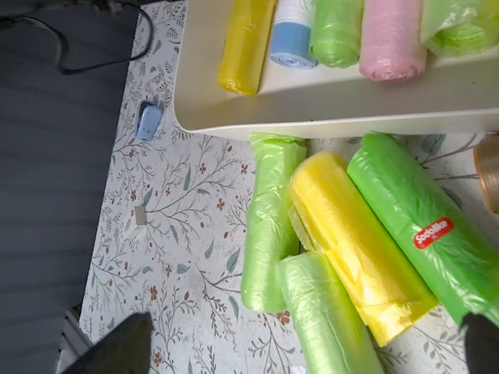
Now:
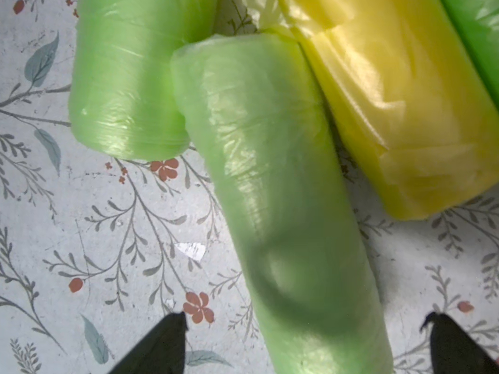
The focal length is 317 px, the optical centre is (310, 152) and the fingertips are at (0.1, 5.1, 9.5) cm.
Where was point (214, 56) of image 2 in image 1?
[288, 265]
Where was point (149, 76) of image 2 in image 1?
[269, 273]
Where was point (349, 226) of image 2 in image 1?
[365, 350]
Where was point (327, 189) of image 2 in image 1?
[347, 327]
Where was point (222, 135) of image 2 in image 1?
[294, 300]
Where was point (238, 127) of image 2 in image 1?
[300, 296]
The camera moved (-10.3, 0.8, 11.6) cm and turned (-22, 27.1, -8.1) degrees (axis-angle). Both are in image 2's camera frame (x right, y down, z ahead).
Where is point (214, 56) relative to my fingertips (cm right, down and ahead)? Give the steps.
Match in image 1: (288, 265)
Lens distortion: small
With the camera's turn undone = (288, 265) rotated by (22, -27.1, 8.1) degrees = (115, 128)
Disparity in x = 115 - 214 = -99 px
Pixels from centre = 115 - 310 = -195 px
Depth = (focal length * move right - pixels from centre * move ahead) / disparity = (317 * (-10.3) - (-195) * 11.6) / (-99) = (-3265.1 - (-2262)) / (-99) = -1003.1 / (-99) = 10.1 cm
Right of the camera ≈ -3.1 cm
Down from the camera ≈ -2.9 cm
From the fingertips = (right, down, depth) - fingertips = (-3.1, -2.9, 10.1) - (0.1, 5.1, 9.5) = (-3.2, -8.0, 0.6) cm
Would closing now pinch that exact spot? no
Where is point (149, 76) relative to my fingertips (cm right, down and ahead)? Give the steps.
Match in image 1: (269, 273)
Lens distortion: small
With the camera's turn undone = (269, 273) rotated by (22, -27.1, 8.1) degrees = (90, 135)
Disparity in x = 90 - 149 = -59 px
Pixels from centre = 90 - 310 = -220 px
Depth = (focal length * move right - pixels from centre * move ahead) / disparity = (317 * (-10.3) - (-220) * 11.6) / (-59) = (-3265.1 - (-2552)) / (-59) = -713.1 / (-59) = 12.1 cm
Right of the camera ≈ -6.1 cm
Down from the camera ≈ -2.7 cm
From the fingertips = (right, down, depth) - fingertips = (-6.1, -2.7, 12.1) - (0.1, 5.1, 9.5) = (-6.2, -7.8, 2.6) cm
Would closing now pinch that exact spot? no
